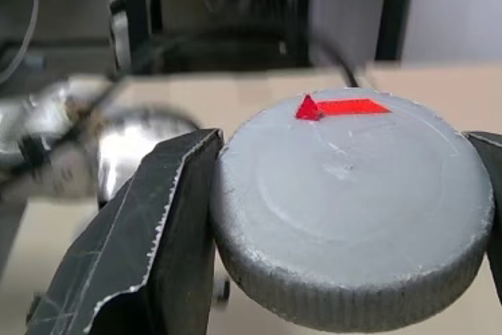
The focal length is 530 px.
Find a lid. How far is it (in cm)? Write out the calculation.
Location: (350, 207)
Edge pixels: (211, 209), (493, 209)
Size in the image = 493 - 211 = 282 px
Real size ≈ 4.5 cm
Distance from the camera = focal length × real size / size in the image = 530 × 4.5 / 282 = 8.5 cm
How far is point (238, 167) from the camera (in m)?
0.093
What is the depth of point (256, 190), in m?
0.087
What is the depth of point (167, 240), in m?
0.065
